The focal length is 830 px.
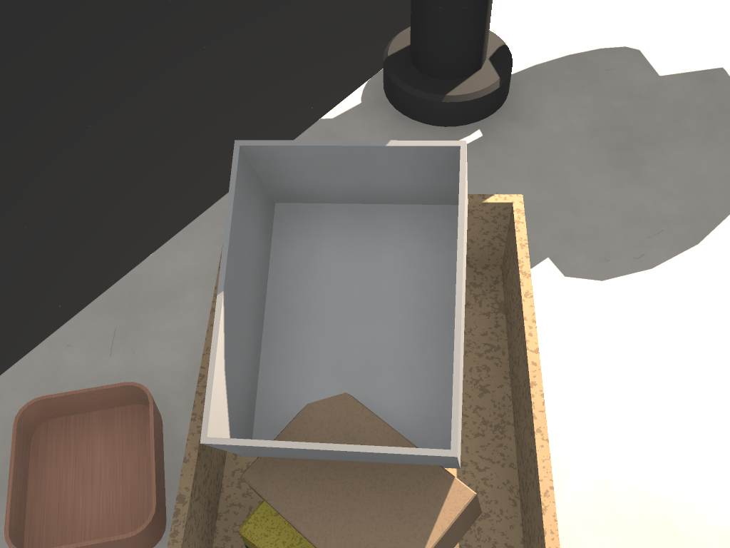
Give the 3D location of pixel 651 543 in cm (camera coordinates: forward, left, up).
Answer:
(49.7, -17.1, -16.1)

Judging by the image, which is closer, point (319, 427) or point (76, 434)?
point (319, 427)

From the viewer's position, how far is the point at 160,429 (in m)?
0.540

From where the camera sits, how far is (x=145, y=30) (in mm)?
2263

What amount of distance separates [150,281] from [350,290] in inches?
7.63

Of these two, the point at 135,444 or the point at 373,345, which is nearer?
the point at 373,345

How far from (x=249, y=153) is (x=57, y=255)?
1.456m

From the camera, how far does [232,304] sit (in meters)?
0.443

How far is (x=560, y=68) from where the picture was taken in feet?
2.511

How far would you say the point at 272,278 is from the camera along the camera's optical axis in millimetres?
515

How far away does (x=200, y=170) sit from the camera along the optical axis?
6.340 feet

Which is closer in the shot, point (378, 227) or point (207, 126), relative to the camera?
point (378, 227)

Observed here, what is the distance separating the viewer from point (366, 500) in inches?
17.84

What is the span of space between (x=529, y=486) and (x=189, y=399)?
233 mm

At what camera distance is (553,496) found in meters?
0.439

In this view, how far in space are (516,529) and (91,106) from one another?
72.65 inches

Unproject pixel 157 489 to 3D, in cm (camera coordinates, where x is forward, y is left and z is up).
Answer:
(50.0, 12.5, -12.9)
